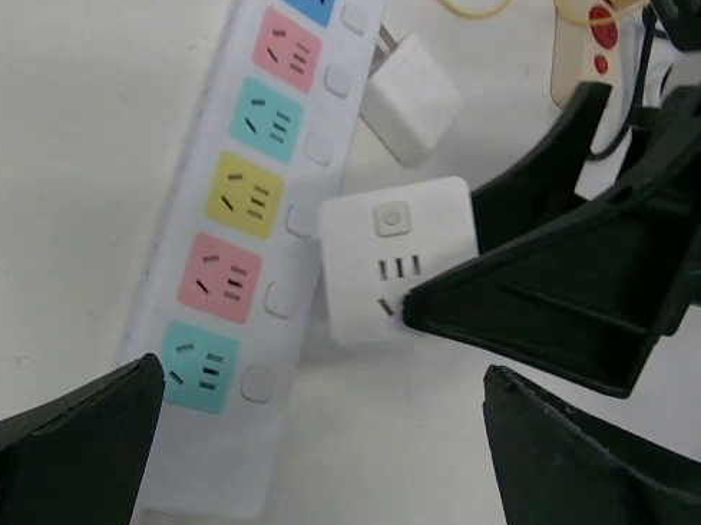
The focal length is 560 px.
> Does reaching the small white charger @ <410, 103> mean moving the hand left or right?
right
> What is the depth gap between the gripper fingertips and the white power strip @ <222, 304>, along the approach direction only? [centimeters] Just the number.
8.1
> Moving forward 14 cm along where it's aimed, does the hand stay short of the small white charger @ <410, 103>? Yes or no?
Yes
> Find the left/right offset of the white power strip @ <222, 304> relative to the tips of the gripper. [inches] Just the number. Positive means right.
-2.0
